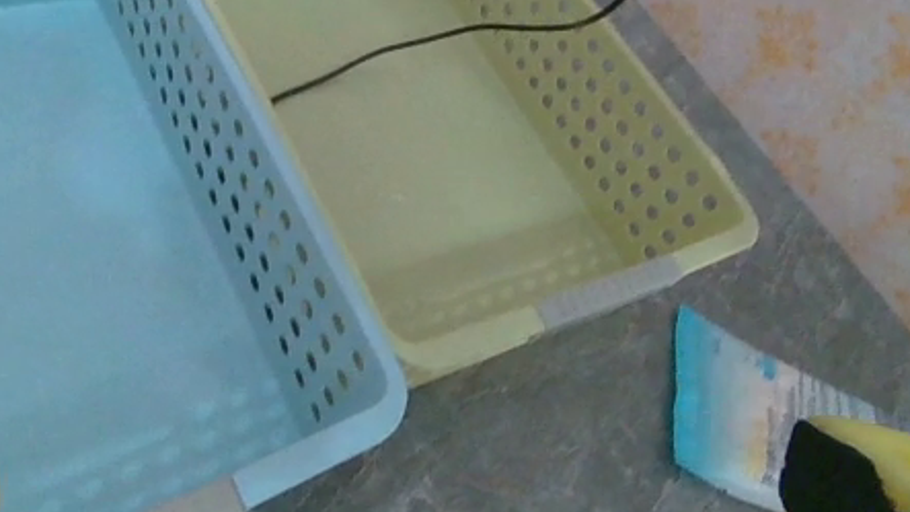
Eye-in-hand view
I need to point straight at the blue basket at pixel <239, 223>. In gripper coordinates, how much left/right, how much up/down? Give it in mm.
It's 60 mm left and 98 mm down.

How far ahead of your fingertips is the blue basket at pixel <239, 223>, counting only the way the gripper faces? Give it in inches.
Roughly 8.8 in.

